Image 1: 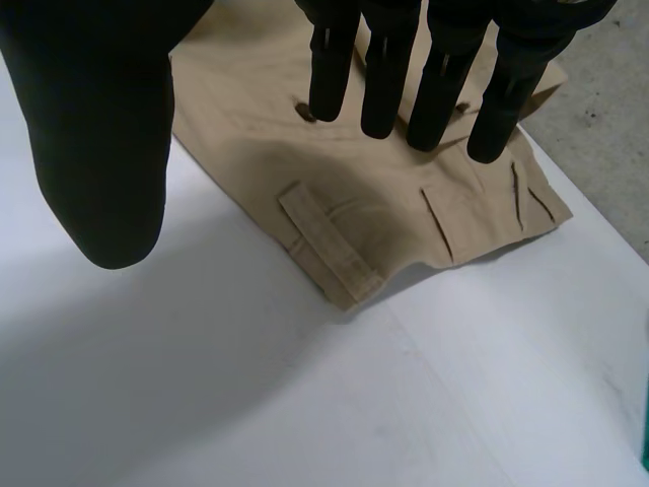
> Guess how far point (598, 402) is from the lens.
The camera's distance to point (598, 402) comes out to 26.0 cm.
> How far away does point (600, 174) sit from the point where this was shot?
Point (600, 174) appears at a camera distance of 58.0 cm.
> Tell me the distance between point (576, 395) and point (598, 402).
The vector from point (576, 395) to point (598, 402) has a length of 2.4 cm.
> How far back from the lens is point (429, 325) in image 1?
By my estimate, point (429, 325) in image 1 is 21.3 cm from the camera.
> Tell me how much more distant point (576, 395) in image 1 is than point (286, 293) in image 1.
Along the optical axis, point (576, 395) in image 1 is offset behind point (286, 293) in image 1 by 7.6 cm.
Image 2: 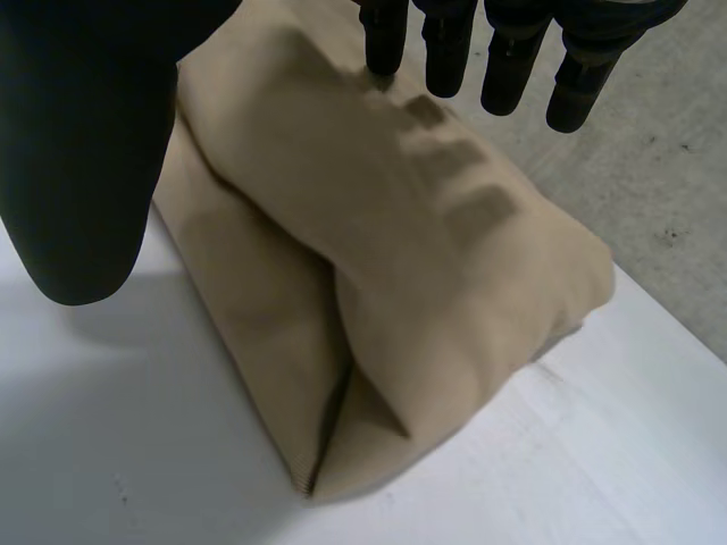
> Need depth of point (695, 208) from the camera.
The camera depth at point (695, 208) is 58.9 cm.
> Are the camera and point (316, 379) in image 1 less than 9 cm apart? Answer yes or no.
No.
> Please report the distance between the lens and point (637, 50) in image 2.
The z-distance from the camera to point (637, 50) in image 2 is 61.8 cm.
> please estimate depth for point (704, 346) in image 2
The estimated depth of point (704, 346) in image 2 from the camera is 57.8 cm.
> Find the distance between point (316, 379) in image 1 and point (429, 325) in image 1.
Measured in 3D, the distance from point (316, 379) in image 1 to point (429, 325) in image 1 is 8.2 cm.
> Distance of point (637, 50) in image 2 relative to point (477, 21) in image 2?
Point (637, 50) in image 2 lies at a distance from point (477, 21) in image 2 of about 26.1 cm.
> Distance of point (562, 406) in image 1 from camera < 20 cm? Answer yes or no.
No.
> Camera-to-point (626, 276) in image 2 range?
Point (626, 276) in image 2 appears at a camera distance of 62.8 cm.
